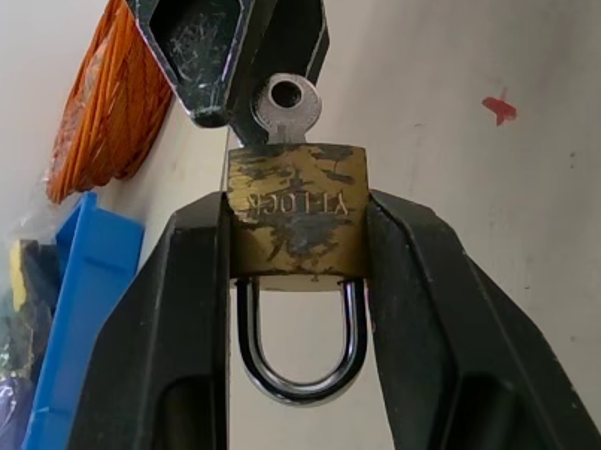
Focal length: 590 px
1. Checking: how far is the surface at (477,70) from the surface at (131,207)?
42.4 centimeters
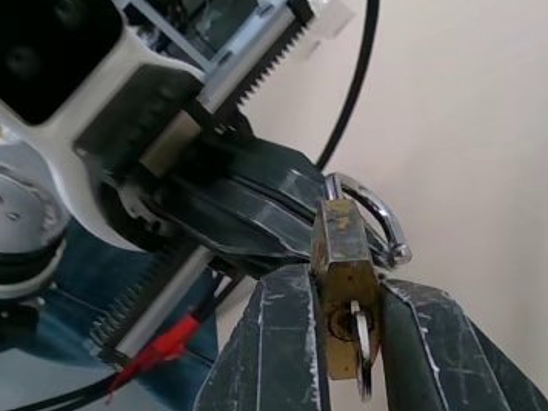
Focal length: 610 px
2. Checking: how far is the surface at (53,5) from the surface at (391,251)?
9.7 centimeters
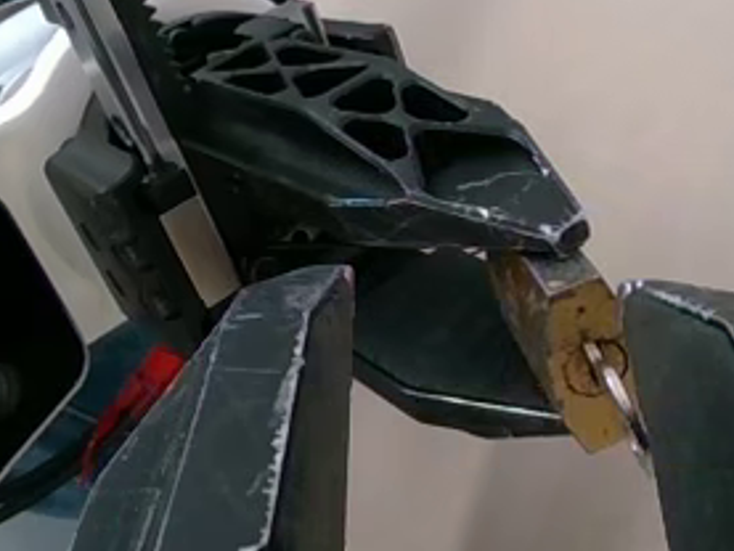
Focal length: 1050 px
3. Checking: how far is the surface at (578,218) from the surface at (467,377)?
3.3 centimeters
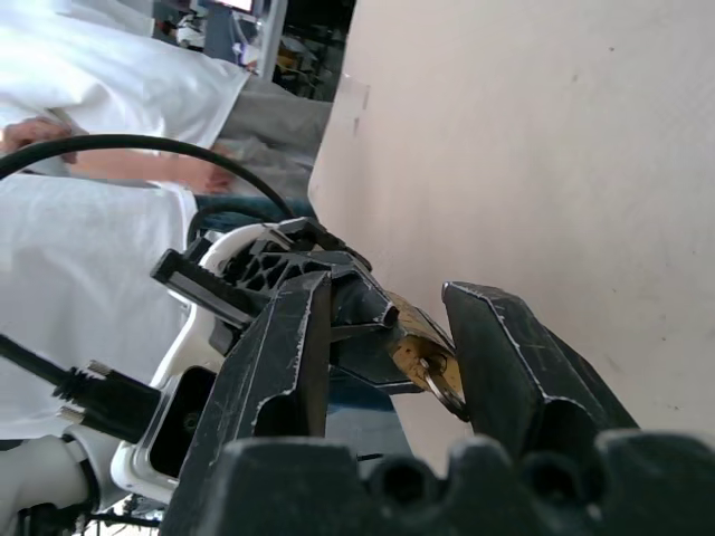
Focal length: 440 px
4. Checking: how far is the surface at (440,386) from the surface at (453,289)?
2.3 centimeters
